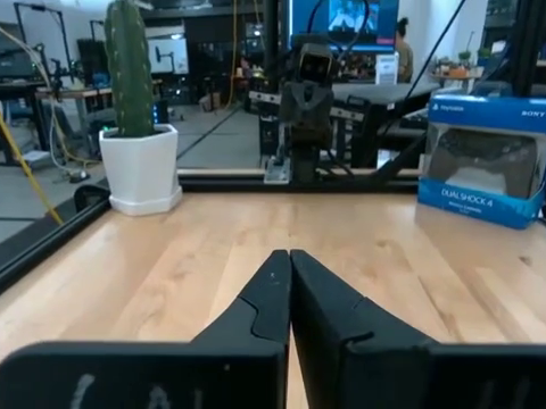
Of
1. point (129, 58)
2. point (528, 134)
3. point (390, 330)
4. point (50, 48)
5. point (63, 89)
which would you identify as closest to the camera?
point (390, 330)

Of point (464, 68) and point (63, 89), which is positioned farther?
point (464, 68)

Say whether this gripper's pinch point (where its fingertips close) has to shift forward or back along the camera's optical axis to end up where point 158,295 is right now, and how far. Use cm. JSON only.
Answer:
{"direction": "forward", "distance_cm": 29.8}

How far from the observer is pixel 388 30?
1455 mm

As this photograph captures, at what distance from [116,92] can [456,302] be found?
0.575 metres

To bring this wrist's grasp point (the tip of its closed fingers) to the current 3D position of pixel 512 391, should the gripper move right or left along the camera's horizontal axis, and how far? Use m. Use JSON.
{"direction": "right", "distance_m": 0.020}

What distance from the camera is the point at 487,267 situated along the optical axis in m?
0.462

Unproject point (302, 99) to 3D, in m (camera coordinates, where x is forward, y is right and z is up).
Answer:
(0.511, 0.039, 0.145)

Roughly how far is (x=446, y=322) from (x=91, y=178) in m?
4.014

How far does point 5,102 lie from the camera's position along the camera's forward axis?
415.0 centimetres

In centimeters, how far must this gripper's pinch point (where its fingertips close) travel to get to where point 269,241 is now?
42.6

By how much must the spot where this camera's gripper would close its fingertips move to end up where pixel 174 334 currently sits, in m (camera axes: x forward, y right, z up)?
(0.237, -0.099, -0.105)

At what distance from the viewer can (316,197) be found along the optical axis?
71.3 cm

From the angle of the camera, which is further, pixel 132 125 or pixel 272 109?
pixel 132 125

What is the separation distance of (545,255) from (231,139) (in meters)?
4.664

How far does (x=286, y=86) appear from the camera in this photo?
0.528m

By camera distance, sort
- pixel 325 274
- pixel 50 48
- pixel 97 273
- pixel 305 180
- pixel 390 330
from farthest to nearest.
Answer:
1. pixel 50 48
2. pixel 305 180
3. pixel 97 273
4. pixel 325 274
5. pixel 390 330

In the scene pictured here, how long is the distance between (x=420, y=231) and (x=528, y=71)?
1.035 ft

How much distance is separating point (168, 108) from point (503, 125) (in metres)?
5.645

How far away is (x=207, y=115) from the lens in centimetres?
584.9

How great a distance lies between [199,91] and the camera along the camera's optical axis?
5.634m

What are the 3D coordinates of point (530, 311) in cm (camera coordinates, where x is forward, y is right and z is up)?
(37.8, 25.6, -10.7)

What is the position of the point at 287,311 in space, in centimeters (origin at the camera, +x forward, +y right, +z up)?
(6.9, 0.3, -2.0)

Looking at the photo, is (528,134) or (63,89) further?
(63,89)

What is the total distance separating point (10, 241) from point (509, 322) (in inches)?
113.62

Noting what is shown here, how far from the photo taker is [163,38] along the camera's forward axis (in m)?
5.316

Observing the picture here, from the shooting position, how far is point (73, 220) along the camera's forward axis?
1.886 feet
